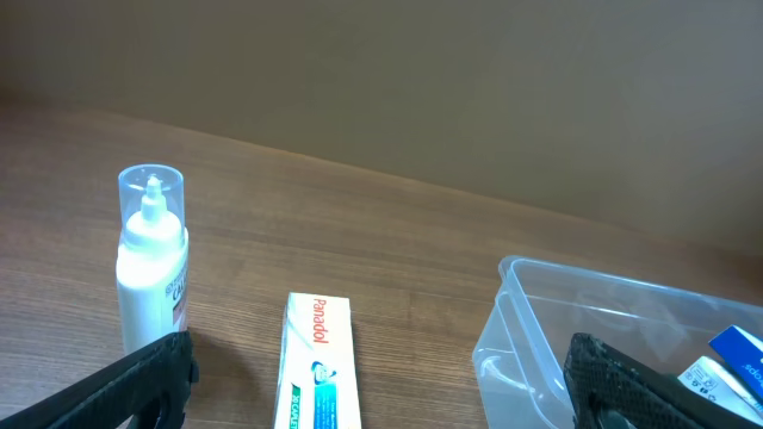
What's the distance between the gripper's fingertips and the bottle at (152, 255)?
0.157 metres
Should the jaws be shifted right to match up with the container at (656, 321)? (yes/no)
Yes
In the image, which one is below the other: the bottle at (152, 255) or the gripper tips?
The gripper tips
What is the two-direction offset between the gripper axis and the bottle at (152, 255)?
Left: 0.118 metres, then down: 0.034 metres
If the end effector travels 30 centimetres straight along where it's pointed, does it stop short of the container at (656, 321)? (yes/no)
No
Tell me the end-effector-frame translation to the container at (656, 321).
Right: 0.235 metres, then down: 0.153 metres, then forward: 0.185 metres
